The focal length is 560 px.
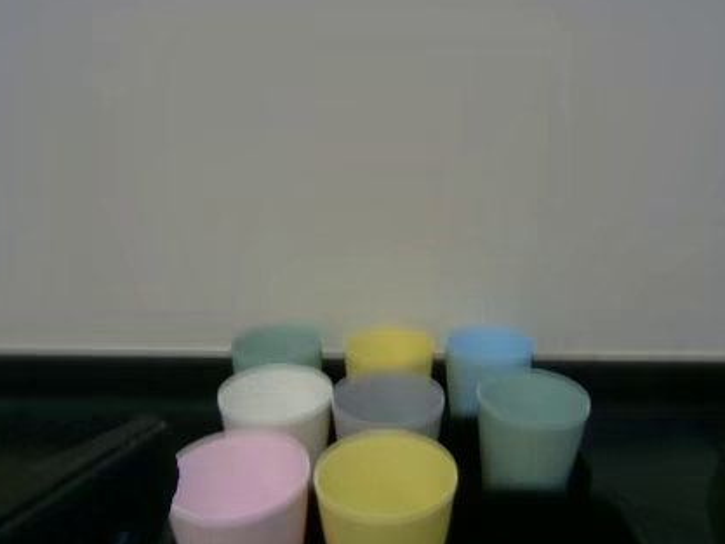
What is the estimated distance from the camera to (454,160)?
525 millimetres

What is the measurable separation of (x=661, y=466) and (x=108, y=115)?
579 millimetres

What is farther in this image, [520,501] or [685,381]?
[685,381]

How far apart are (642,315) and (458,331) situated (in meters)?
0.202

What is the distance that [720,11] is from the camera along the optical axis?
46.9 centimetres

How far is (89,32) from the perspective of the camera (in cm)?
51.9

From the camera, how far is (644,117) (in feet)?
1.639

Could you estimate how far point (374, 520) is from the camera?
27.3cm

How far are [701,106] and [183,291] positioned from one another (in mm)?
526

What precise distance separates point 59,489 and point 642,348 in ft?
1.935

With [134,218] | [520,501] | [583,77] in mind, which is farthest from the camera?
[134,218]

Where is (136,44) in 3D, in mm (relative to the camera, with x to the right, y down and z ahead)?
(-196, -200, 519)

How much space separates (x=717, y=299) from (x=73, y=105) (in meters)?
0.647

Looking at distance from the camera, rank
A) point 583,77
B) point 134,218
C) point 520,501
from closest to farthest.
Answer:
point 520,501, point 583,77, point 134,218

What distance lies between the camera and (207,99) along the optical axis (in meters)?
0.528

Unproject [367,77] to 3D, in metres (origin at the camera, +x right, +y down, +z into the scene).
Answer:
(0.006, -0.174, 0.511)

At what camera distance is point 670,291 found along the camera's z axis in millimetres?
542

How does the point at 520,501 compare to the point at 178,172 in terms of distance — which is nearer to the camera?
the point at 520,501

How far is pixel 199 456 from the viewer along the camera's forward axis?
13.09 inches

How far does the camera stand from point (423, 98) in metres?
0.512

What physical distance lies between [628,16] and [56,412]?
2.099 feet

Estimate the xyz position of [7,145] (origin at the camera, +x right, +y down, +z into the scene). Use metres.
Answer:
(-0.324, -0.116, 0.553)
